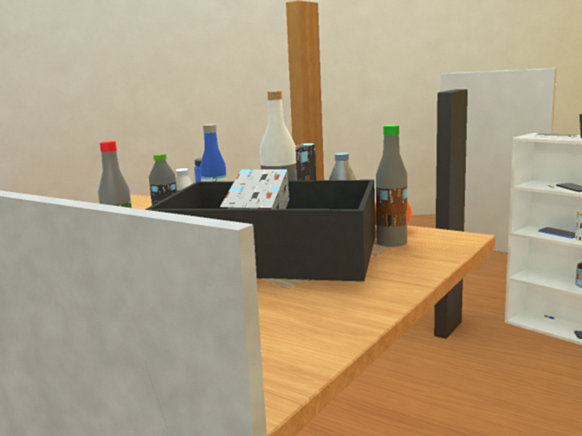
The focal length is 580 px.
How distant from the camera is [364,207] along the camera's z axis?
95.0cm

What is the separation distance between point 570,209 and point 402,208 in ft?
5.945

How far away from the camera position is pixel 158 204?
3.433ft

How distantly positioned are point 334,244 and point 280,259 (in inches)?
3.81

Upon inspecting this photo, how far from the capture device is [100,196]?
109.3 centimetres

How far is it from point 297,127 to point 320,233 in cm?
176.5

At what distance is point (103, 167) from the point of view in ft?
3.581

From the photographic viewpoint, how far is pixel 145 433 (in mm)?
624

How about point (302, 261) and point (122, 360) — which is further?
point (302, 261)

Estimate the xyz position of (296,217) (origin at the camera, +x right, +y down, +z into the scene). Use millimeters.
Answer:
(9, -1, 955)

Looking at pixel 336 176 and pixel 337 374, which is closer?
pixel 337 374

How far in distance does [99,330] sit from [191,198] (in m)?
0.599

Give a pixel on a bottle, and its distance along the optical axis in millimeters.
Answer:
(391, 192), 1112 millimeters

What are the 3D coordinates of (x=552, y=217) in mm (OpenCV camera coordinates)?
(1183, -2, 2688)

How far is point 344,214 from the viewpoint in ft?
3.075

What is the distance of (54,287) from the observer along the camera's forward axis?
0.661 m

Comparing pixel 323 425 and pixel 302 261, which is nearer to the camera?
pixel 302 261

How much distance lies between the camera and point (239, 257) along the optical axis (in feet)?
1.597
